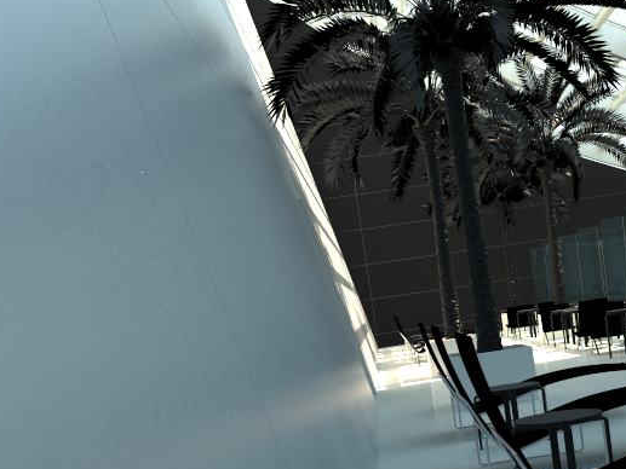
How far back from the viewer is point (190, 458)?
7.70 ft

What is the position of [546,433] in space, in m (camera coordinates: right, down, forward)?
(1.60, 1.35, 7.08)

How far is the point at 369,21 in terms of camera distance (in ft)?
113

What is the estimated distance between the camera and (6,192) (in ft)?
6.14

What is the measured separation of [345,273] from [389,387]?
12029 millimetres

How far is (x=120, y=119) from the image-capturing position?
3307mm

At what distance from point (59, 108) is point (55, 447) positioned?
1.18 m

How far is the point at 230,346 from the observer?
360cm

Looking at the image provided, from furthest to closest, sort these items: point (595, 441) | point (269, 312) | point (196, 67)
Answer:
1. point (595, 441)
2. point (196, 67)
3. point (269, 312)

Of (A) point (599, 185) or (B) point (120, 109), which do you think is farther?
(A) point (599, 185)

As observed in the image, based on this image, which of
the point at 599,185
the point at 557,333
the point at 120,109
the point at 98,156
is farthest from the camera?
the point at 599,185

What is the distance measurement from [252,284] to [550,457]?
12.7ft

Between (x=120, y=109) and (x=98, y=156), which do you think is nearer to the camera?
(x=98, y=156)

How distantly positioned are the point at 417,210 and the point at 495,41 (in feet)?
86.6

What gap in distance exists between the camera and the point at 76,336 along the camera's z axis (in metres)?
1.90

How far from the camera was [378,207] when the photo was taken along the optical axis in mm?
37918

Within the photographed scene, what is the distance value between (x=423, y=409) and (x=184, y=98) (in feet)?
28.2

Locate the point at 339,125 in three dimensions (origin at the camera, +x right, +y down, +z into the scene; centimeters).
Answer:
(98, -370, 3818)

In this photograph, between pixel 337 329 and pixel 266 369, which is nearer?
pixel 266 369

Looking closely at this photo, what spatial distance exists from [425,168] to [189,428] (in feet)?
117

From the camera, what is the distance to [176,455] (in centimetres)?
223

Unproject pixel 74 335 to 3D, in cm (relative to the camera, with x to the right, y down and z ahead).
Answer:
(-41, 18, 189)

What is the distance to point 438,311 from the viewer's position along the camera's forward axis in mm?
37517
